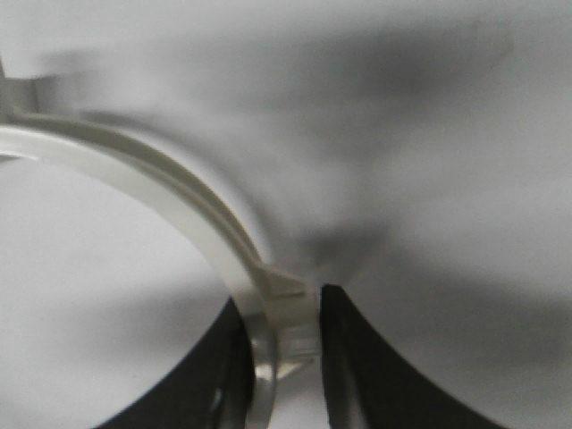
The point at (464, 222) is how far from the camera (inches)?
Estimated at 5.2 in.
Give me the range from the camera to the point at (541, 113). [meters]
I'd estimate 0.126 m.
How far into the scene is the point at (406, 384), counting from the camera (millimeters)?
Somewhere near 71 mm.
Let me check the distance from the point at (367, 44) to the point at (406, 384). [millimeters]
About 90 mm.
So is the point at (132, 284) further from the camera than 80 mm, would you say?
yes
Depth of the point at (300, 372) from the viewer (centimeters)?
Roughly 14.1 cm.
